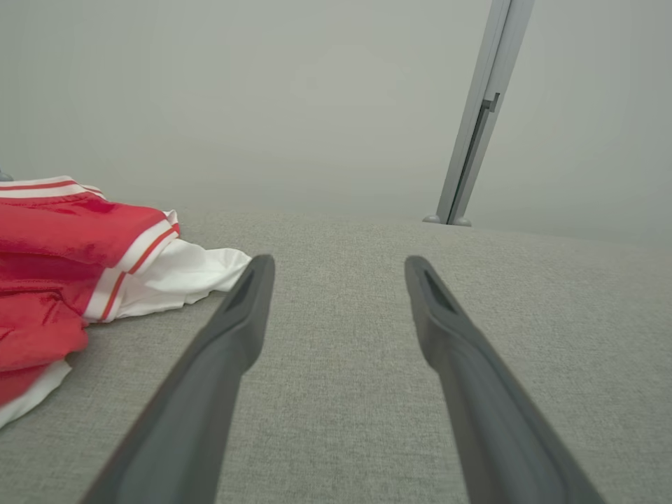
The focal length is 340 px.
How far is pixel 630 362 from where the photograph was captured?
0.26 m

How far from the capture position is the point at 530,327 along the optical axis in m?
0.28

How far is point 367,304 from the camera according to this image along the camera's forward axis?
0.29 metres

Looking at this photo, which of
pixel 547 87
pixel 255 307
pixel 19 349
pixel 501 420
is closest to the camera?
pixel 501 420

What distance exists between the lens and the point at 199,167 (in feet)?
2.39

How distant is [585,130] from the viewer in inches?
24.75

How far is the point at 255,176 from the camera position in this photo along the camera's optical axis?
28.76 inches

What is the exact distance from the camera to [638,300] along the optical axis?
328 millimetres

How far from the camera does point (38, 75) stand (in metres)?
0.64

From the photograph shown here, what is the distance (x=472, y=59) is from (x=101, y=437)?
70.0cm

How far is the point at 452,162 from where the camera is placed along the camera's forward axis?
685 mm

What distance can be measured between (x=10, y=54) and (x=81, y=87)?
0.14m

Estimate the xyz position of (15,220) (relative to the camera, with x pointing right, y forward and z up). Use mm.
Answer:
(-195, 208, 19)

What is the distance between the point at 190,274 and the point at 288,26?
512mm

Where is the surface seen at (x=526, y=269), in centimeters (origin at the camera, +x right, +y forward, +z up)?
(20.7, 36.1, -1.9)

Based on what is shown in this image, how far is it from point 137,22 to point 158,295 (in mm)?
586

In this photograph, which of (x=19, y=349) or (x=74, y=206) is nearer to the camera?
(x=19, y=349)

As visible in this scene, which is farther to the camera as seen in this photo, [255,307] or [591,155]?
[591,155]

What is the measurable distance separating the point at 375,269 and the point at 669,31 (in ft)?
2.29

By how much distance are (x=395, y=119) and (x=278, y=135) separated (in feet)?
0.76

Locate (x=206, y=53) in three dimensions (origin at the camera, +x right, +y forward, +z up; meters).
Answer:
(-0.235, 0.608, 0.360)

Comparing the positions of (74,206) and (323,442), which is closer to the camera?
(323,442)

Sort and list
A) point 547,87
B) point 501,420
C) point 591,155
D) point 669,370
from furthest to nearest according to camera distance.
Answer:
point 591,155 > point 547,87 > point 669,370 > point 501,420
